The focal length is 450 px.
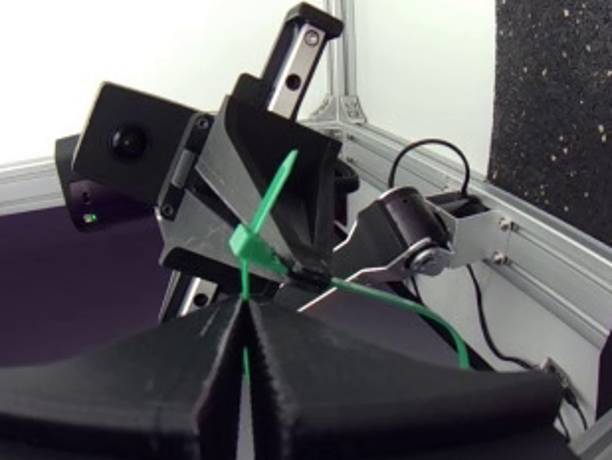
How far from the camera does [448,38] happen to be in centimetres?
50.2

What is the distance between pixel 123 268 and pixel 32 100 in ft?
6.124

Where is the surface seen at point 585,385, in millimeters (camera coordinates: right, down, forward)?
(296, 168, 388)

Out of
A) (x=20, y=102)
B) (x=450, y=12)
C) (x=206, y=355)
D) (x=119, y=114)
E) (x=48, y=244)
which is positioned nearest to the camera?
(x=206, y=355)

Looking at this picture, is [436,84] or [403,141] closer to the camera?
[436,84]

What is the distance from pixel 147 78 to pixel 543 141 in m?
0.576

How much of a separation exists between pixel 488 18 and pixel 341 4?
0.332 m

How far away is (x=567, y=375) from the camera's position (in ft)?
1.362

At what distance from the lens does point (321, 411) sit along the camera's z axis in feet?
0.140

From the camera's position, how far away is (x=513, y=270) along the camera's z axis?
438 millimetres

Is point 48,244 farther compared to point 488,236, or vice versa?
point 48,244

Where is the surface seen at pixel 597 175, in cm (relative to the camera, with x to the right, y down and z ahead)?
(26.2, -4.1, 34.0)

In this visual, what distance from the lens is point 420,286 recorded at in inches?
27.27

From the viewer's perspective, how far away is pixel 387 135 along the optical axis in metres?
0.674

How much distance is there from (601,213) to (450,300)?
30.2cm

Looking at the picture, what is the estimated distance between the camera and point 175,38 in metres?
0.647

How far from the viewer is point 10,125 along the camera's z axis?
0.599 metres

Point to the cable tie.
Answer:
(246, 242)
